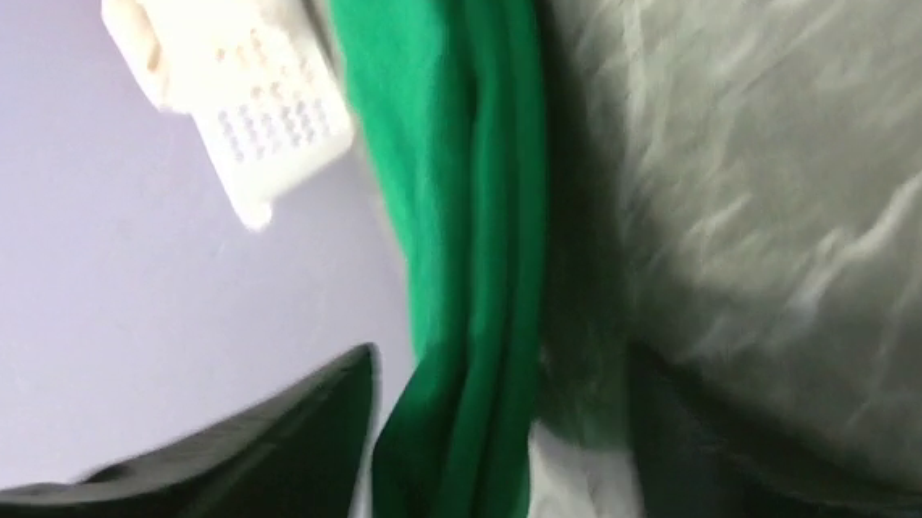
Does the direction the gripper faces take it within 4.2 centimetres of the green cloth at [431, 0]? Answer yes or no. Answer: no
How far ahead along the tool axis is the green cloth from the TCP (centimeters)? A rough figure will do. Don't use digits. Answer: four centimetres
